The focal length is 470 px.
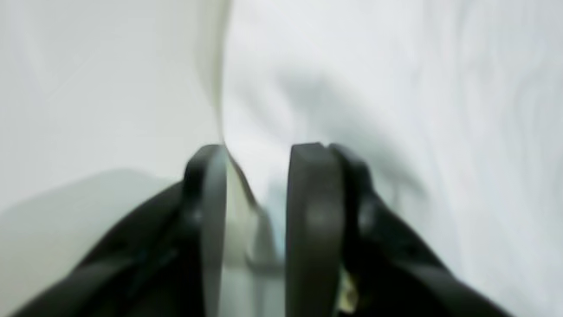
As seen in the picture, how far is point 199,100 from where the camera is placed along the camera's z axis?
16.2 cm

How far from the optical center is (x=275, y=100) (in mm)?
174

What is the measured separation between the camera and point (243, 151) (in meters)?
0.164

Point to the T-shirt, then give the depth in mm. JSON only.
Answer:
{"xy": [492, 102], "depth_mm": 238}

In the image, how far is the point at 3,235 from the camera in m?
0.118

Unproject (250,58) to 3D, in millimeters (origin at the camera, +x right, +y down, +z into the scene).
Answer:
(-11, -35, 171)

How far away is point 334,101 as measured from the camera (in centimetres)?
18.6

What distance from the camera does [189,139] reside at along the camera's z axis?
0.156m

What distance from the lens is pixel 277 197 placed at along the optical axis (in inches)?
6.48

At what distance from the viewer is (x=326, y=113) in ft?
0.603

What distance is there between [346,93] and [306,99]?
1.8 cm

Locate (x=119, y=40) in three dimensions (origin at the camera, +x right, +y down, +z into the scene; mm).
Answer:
(-50, -36, 148)
